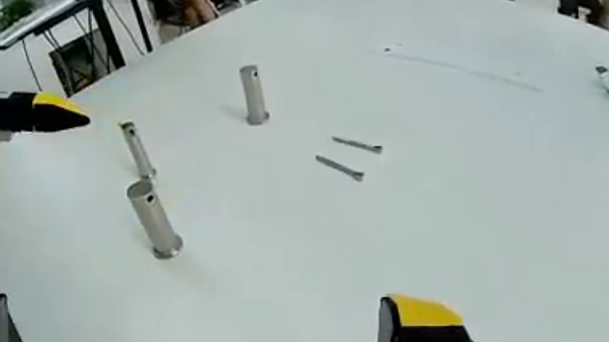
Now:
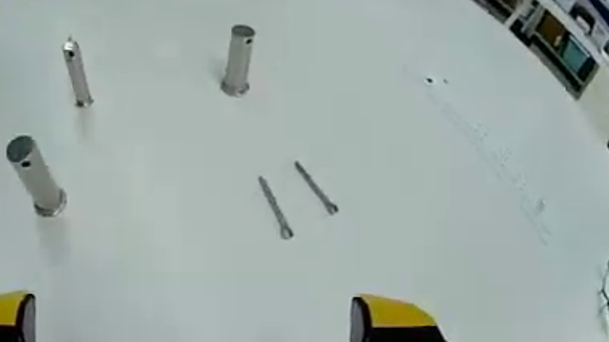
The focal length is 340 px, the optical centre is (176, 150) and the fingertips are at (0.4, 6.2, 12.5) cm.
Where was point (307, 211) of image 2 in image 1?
[362, 159]
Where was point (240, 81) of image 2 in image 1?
[261, 110]
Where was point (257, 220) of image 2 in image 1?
[332, 180]
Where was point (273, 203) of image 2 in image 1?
[336, 165]
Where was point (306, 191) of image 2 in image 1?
[352, 150]
